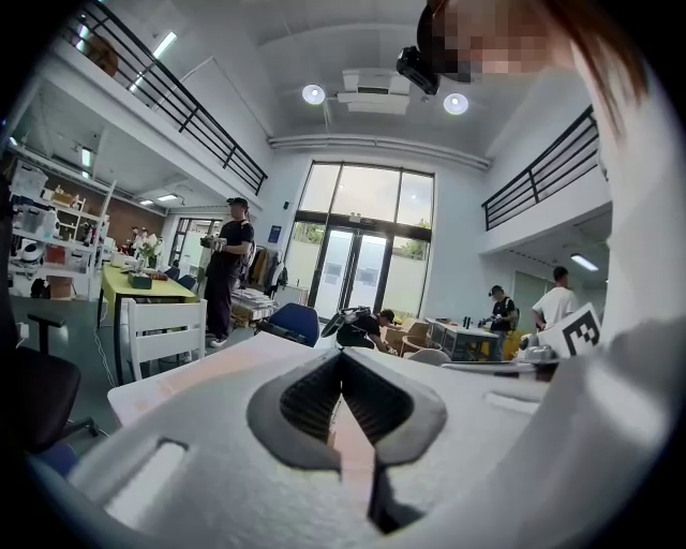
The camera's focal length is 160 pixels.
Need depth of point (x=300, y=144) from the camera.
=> 3840 millimetres.
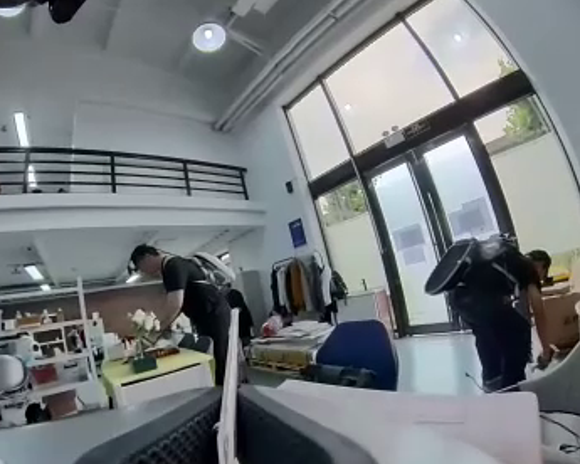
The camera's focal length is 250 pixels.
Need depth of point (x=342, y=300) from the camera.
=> 3586 millimetres.
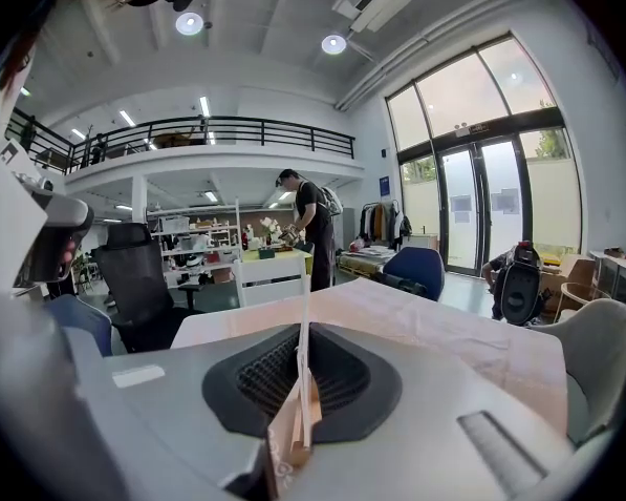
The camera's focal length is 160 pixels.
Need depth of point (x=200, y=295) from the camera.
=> 2709 millimetres.
